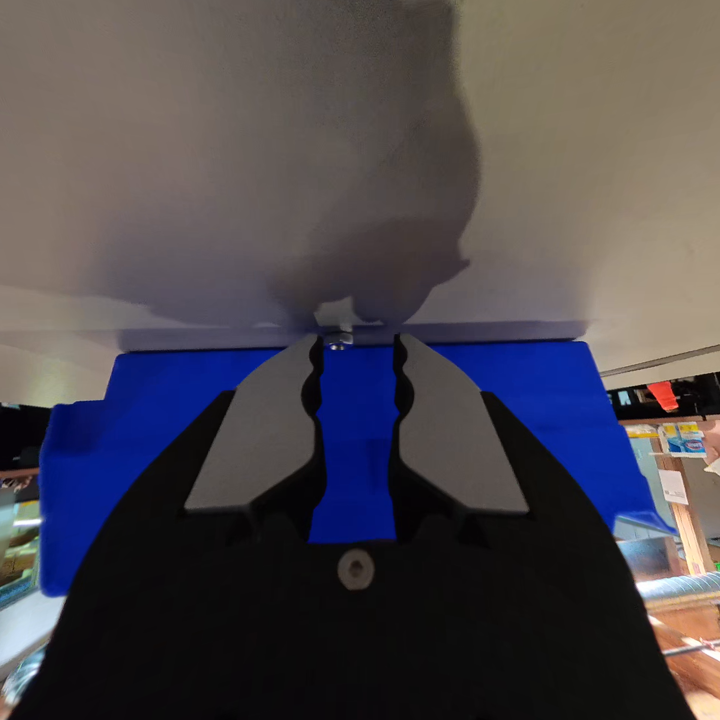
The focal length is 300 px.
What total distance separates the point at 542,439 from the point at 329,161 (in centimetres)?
16.2

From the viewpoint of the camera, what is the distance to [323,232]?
78mm

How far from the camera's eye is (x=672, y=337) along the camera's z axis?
0.197m

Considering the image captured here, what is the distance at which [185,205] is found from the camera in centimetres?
6.6

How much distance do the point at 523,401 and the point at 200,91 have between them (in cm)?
17.6

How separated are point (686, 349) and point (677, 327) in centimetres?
8.6

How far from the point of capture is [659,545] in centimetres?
406.7

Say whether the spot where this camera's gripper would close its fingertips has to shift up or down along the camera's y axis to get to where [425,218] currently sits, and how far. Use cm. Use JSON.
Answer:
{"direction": "up", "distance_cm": 2.5}

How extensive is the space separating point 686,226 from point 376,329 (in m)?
0.108

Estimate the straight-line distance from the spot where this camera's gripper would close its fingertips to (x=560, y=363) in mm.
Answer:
122

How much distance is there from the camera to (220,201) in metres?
0.066

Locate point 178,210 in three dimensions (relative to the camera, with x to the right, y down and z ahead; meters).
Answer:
(-0.041, -0.033, 0.067)

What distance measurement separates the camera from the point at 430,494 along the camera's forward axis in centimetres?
6.6

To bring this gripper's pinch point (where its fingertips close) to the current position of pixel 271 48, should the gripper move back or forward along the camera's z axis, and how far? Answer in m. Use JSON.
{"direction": "back", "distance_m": 0.102}

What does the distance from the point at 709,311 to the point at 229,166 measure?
0.223 m

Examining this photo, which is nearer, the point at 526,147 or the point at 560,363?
the point at 526,147

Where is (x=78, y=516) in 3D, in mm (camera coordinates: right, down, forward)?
(-116, 65, 125)

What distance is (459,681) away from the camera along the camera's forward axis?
1.52 inches

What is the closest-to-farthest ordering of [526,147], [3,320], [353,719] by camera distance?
[353,719] < [526,147] < [3,320]

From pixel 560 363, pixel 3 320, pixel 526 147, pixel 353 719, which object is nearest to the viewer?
pixel 353 719

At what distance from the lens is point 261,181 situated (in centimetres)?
6.2

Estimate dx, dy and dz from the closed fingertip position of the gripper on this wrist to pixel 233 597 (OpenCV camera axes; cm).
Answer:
(-1.9, 4.6, -9.8)

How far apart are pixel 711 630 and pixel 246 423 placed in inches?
249.28

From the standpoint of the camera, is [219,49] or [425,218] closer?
[219,49]

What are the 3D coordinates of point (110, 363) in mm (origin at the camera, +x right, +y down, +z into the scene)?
(-147, 2, 178)

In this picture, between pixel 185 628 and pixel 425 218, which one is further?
pixel 425 218

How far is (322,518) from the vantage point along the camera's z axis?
134 millimetres
